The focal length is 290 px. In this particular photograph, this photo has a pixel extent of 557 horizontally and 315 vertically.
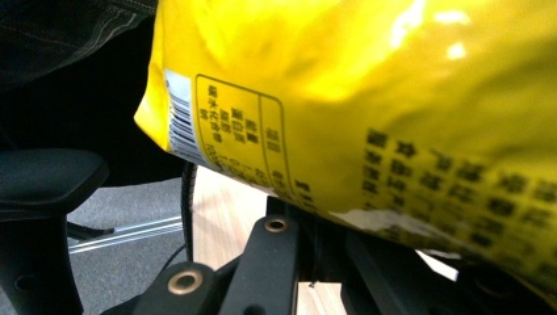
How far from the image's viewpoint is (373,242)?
68 mm

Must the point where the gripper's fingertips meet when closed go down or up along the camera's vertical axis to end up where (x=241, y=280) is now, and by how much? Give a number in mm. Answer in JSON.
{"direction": "down", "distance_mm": 18}

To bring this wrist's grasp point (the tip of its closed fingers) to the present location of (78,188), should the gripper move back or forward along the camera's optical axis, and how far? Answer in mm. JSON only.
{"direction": "forward", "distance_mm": 150}

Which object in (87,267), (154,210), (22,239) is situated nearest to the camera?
(22,239)

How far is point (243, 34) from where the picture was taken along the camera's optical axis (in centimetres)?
6.5

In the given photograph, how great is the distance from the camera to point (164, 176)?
1.17 meters

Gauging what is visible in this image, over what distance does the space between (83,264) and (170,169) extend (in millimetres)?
462

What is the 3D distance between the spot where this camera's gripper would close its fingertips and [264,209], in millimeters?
167

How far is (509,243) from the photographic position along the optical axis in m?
0.06

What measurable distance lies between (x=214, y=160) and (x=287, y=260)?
0.135ft

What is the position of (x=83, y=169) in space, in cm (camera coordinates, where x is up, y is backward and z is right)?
(-1.2, -28.0, -19.2)

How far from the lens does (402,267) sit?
6.0 centimetres

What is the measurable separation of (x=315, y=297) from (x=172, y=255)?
100.2cm

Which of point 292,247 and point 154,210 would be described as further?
point 154,210

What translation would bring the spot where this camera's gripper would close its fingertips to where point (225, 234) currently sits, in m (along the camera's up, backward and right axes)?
(-0.061, -0.136, -0.055)

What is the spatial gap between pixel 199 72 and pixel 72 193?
0.25 metres

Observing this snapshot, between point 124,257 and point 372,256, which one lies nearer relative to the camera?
point 372,256

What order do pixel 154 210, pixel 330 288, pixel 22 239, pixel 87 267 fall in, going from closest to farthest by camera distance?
pixel 330 288
pixel 22 239
pixel 87 267
pixel 154 210

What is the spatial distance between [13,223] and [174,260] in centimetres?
84.1

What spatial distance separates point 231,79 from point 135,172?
3.923 ft

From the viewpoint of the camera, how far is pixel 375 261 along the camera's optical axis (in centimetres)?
6.2

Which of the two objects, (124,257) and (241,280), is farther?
(124,257)

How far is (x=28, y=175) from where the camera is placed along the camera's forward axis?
0.859 feet

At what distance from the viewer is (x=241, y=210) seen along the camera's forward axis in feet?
0.90

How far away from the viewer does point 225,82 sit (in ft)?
0.23

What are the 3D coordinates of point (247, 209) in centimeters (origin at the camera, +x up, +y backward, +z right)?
(-5.0, -27.3, -2.9)

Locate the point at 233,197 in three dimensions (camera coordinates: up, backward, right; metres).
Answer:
(-0.041, -0.290, -0.046)
